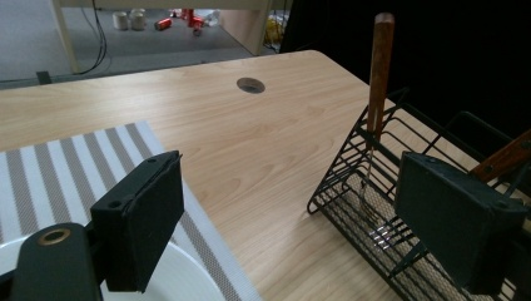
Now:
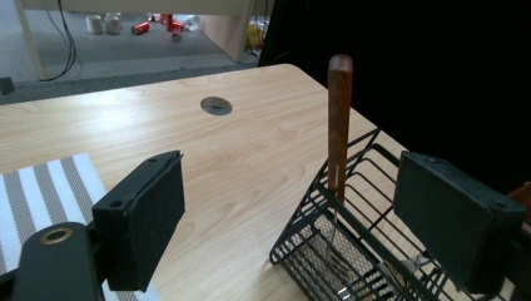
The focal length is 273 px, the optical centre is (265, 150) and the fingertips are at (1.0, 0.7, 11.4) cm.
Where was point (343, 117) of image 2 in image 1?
[385, 62]
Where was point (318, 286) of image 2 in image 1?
[356, 228]
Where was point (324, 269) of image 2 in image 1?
[358, 219]
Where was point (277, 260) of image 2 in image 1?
[316, 208]
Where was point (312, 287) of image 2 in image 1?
[351, 229]
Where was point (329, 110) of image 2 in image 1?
[374, 57]
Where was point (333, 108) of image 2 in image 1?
[377, 54]
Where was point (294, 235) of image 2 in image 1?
[329, 188]
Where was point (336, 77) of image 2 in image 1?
[381, 27]
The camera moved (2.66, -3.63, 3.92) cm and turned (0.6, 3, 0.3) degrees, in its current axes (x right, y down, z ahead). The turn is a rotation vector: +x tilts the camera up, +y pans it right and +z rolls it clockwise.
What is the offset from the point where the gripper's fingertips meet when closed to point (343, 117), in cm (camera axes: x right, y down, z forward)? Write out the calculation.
Match in image 1: (385, 62)
Lens distortion: small
Without the rotation = (385, 62) rotated by (-0.6, -3, -0.3) degrees = (368, 66)
Shift in y = 66 - 117 = -51 px
Pixels from centre = 66 - 150 = -84 px
Depth = (focal length * move down - pixels from centre * move ahead) / shift = (273 * (-3.63) - (-84) * 3.92) / (-51) = (-990.99 - (-329.28)) / (-51) = -661.71 / (-51) = 13.0 cm
Right of the camera = (x - centre x) * depth / focal length = (343 - 265) * 13.0 / 273 = 3.7 cm
Down from the camera = (y - centre y) * depth / focal length = (117 - 150) * 13.0 / 273 = -1.6 cm
Offset = (right, down, depth) - fingertips = (3.7, -1.6, 13.0) - (1.0, 0.7, 11.4) = (2.7, -2.3, 1.6) cm
Between the fingers? no
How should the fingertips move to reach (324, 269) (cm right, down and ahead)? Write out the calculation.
Match in image 1: (358, 219)
Lens distortion: small
Without the rotation = (358, 219) rotated by (-0.6, -3, -0.3) degrees = (343, 220)
Shift in y = 220 - 269 = -49 px
Pixels from centre = 220 - 150 = 70 px
Depth = (focal length * move down - pixels from centre * move ahead) / shift = (273 * (-3.63) - 70 * 3.92) / (-49) = (-990.99 - 274.4) / (-49) = -1265.39 / (-49) = 25.8 cm
Right of the camera = (x - centre x) * depth / focal length = (324 - 265) * 25.8 / 273 = 5.6 cm
Down from the camera = (y - centre y) * depth / focal length = (269 - 150) * 25.8 / 273 = 11.2 cm
Offset = (right, down, depth) - fingertips = (5.6, 11.2, 25.8) - (1.0, 0.7, 11.4) = (4.6, 10.5, 14.4) cm
Between the fingers? no
